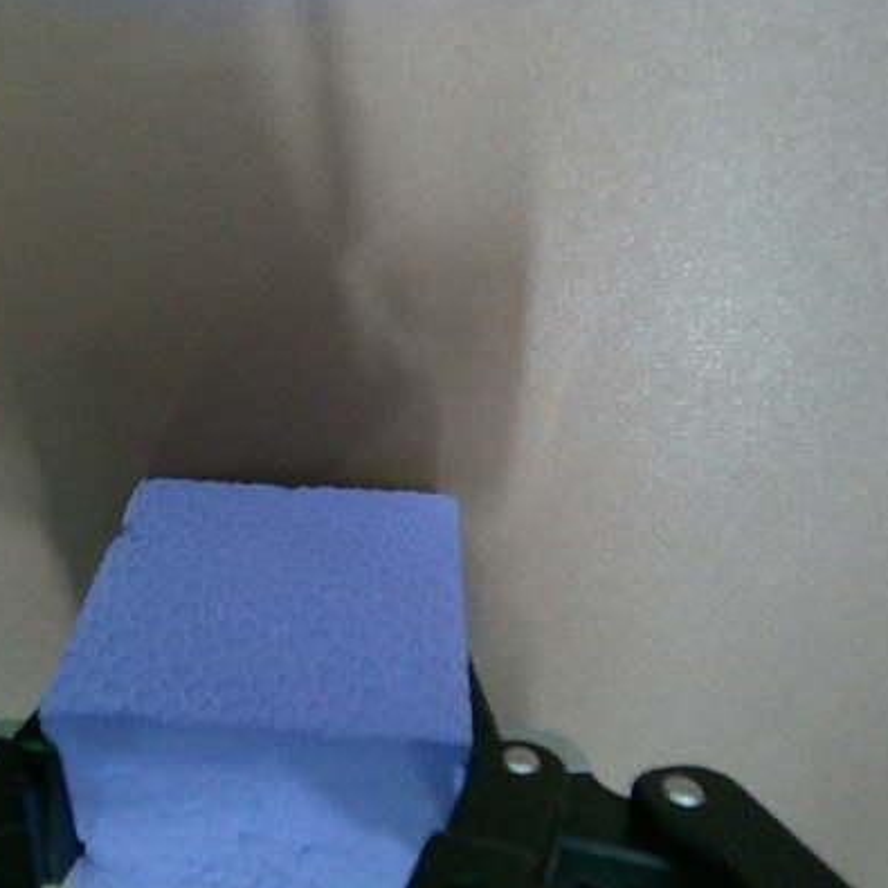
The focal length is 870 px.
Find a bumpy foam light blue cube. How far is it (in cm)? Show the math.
Location: (255, 711)
Endpoints: (48, 693), (466, 693)
Size in pixels = 466 - 48 = 418 px
True size ≈ 5.5 cm
Distance from the camera = focal length · true size / size in pixels = 870 · 5.5 / 418 = 11.4 cm
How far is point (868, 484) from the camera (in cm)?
15.4
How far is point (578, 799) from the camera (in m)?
0.113
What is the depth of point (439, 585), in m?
0.132
